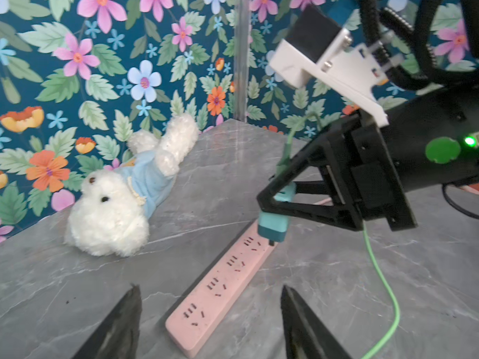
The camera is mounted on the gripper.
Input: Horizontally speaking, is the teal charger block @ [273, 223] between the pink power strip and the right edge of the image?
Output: Yes
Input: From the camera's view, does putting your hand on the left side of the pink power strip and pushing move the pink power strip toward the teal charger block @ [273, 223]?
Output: Yes
